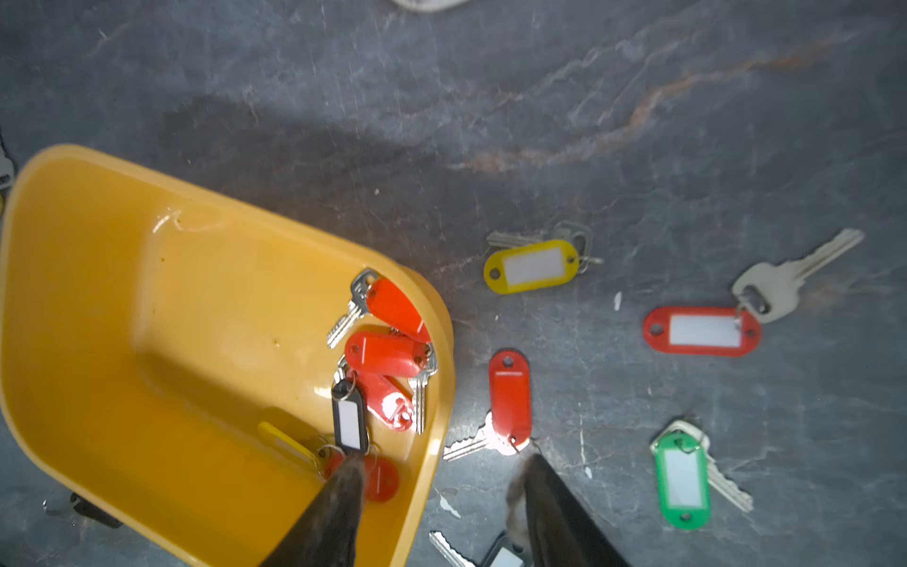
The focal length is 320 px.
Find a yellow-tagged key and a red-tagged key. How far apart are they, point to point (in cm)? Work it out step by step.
Yellow-tagged key: pixel (543, 264), depth ≈ 16.7 cm
Red-tagged key: pixel (719, 331), depth ≈ 15.3 cm
Offset in the image plane ≈ 8.7 cm
Depth offset = 16.7 − 15.3 = 1.4 cm
Distance = √(offset in the image plane² + depth offset²) = √(8.7² + 1.4²) = 8.8 cm
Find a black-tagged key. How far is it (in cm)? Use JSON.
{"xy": [351, 435], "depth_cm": 19.4}
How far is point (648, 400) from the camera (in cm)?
16.6
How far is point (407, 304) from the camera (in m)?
0.18
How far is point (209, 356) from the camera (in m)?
0.22
